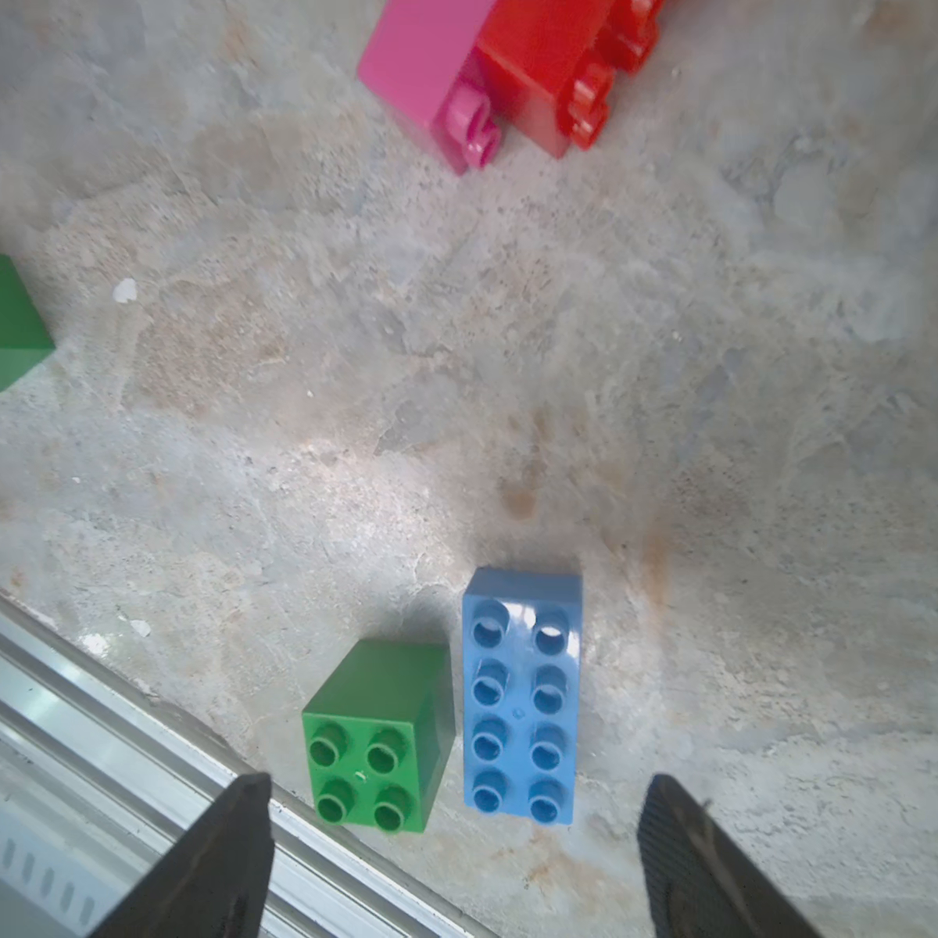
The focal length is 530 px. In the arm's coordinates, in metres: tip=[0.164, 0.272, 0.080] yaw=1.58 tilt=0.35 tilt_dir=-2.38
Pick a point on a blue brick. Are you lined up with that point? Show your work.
Blue brick: at (522, 699)
Where the gripper would land: (502, 657)
Error right in the image ~ 0.006 m
Error up in the image ~ -0.012 m
Image right, in the arm's axes = (cos(yaw), sin(yaw)) = (cos(1.58), sin(1.58)) = (-0.009, 1.000)
Image up, in the arm's axes = (-sin(yaw), cos(yaw)) = (-1.000, -0.009)
Move = error right * image right + error up * image up = 0.006 * (-0.009, 1.000) + (-0.012) * (-1.000, -0.009) = (0.012, 0.006) m
Goal = tip + move = (0.164, 0.272) + (0.012, 0.006) = (0.176, 0.278) m
Distance to move = sqrt(0.012**2 + 0.006**2) = 0.013 m
Lined up (within 0.02 m)? 0.013 < 0.02, so yes
